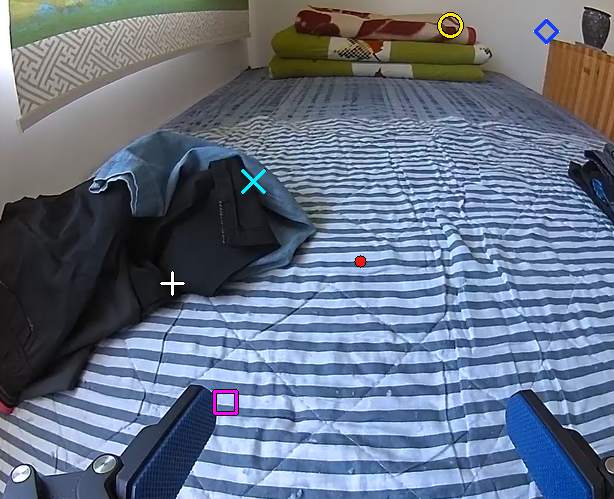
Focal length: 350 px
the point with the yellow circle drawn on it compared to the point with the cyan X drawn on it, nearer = point with the cyan X drawn on it
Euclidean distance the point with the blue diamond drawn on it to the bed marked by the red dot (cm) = 201.7
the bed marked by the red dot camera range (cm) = 38.3
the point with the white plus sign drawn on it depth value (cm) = 36.0
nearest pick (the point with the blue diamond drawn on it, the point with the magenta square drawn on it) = point with the magenta square drawn on it
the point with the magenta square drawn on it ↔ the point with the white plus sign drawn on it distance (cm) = 14.8
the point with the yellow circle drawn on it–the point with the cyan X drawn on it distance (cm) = 135.1
